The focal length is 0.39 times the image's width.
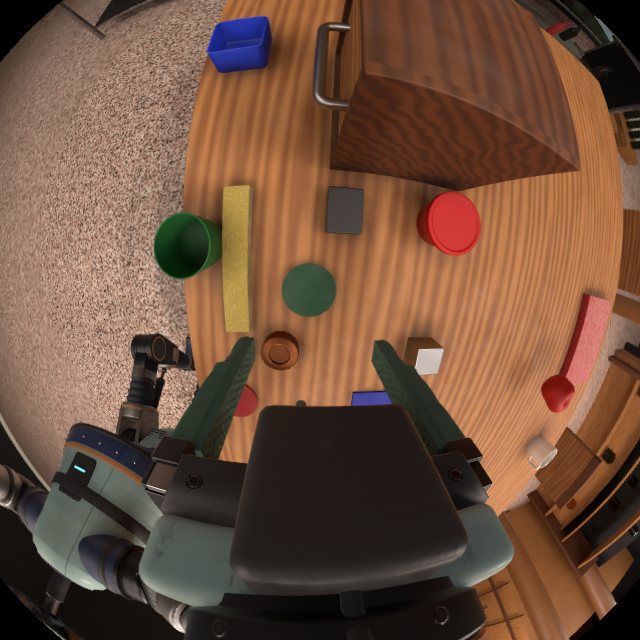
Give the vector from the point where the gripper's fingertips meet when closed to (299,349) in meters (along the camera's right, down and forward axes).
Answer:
(-0.027, 0.024, 0.205)

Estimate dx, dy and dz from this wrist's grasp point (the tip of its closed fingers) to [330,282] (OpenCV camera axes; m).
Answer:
(0.018, -0.072, 0.168)

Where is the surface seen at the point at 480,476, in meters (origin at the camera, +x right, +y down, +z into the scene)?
(0.052, 0.051, 0.057)

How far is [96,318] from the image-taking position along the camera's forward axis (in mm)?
1107

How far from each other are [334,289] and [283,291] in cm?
7.0

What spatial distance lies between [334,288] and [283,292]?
0.070 meters

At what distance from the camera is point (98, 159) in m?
0.801

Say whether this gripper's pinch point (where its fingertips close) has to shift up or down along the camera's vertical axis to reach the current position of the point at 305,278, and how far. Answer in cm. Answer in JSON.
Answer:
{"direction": "up", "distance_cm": 7.7}

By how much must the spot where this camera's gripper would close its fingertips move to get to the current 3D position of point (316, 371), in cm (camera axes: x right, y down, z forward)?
(-0.2, 6.1, 21.9)

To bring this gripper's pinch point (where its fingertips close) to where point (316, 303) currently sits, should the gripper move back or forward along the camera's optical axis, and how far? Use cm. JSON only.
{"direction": "forward", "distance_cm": 17.6}

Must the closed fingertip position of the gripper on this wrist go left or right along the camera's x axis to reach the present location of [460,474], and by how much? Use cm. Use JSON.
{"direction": "right", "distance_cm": 4.2}

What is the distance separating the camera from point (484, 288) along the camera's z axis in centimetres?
35.6

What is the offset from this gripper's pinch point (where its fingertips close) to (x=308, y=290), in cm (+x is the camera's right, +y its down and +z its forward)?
(-1.2, -6.1, 17.0)

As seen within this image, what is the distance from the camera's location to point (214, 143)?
267 millimetres

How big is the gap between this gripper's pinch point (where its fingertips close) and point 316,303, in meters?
0.182

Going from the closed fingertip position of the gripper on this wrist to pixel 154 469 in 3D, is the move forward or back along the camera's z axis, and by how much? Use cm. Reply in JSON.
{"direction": "back", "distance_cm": 11.4}

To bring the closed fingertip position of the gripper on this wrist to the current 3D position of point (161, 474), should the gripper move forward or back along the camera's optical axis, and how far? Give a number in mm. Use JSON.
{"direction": "back", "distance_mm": 115}

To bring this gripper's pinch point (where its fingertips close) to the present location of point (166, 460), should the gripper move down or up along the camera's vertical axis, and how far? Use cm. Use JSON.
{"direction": "down", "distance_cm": 2.3}

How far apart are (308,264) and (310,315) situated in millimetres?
72

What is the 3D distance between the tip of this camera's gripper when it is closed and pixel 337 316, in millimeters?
195
